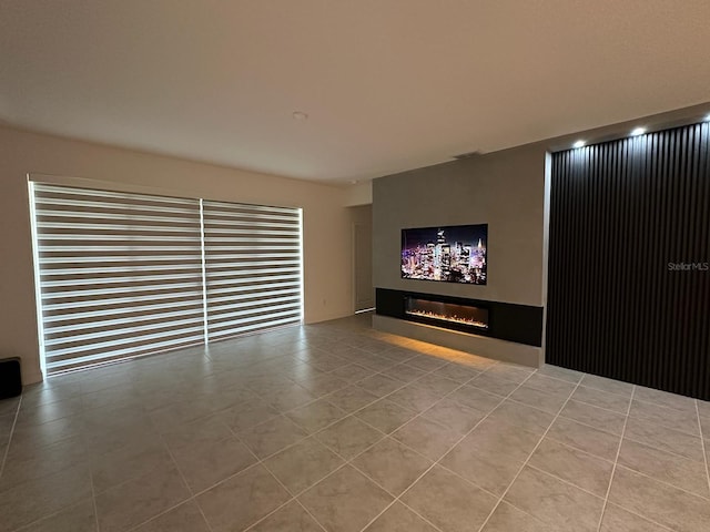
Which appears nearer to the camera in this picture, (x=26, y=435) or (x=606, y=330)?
(x=26, y=435)

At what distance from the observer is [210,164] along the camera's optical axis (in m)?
4.70

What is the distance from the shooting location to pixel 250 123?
311 cm

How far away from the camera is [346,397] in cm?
303

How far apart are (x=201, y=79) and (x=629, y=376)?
497 cm

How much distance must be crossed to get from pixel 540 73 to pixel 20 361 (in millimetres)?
5650

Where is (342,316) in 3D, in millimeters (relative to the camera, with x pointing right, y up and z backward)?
(-281, -1111, -6770)

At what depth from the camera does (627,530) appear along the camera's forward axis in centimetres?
157

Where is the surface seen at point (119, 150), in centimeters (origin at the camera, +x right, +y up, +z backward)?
(-300, 148, -391)

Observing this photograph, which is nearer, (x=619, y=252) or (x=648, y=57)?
(x=648, y=57)

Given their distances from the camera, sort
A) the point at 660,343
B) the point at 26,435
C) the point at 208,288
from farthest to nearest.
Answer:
the point at 208,288 > the point at 660,343 > the point at 26,435

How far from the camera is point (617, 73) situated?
221cm

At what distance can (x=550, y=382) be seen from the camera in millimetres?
3344

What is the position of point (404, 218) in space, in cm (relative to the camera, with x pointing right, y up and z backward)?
(82, 78, -512)

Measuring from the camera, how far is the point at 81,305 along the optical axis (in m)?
3.79

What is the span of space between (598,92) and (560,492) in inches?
115

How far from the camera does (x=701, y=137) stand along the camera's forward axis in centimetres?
289

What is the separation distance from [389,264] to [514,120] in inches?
115

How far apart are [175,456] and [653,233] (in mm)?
4733

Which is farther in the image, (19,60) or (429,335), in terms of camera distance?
(429,335)

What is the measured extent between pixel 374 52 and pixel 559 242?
10.3ft

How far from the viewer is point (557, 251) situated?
3779 mm

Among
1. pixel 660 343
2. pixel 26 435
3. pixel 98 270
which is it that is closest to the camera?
pixel 26 435
